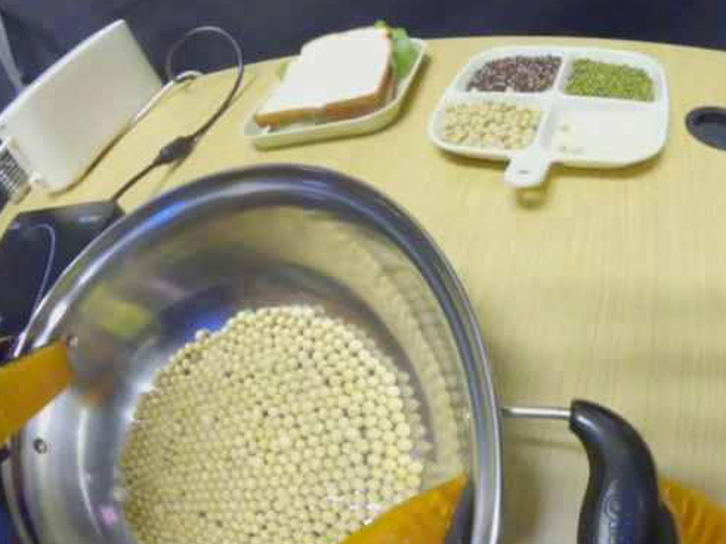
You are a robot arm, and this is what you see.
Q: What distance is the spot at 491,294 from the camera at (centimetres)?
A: 23.7 cm.
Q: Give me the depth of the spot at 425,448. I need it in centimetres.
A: 18.3 cm.
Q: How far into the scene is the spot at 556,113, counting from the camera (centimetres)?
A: 28.7 cm.
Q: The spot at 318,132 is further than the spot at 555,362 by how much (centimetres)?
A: 16.2 cm.
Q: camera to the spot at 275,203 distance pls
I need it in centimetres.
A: 22.2 cm.
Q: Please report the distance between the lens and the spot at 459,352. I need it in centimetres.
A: 13.5 cm.
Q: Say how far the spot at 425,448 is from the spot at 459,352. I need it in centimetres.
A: 7.3 cm.
